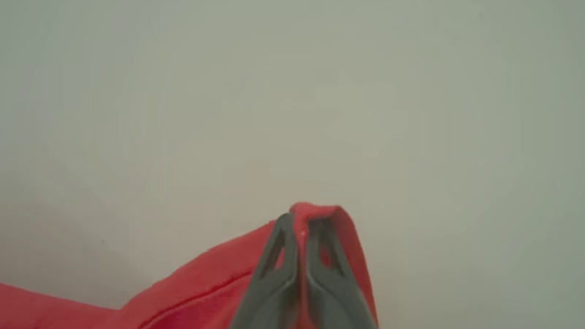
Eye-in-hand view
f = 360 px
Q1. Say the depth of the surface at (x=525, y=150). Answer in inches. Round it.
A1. 8 in

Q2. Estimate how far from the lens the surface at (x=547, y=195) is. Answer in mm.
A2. 191 mm

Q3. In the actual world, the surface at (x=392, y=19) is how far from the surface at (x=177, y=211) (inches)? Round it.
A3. 7 in

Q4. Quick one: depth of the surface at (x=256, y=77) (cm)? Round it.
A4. 22 cm

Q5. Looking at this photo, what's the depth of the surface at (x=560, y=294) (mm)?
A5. 193 mm

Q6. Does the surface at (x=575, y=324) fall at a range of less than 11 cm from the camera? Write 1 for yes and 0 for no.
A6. 0

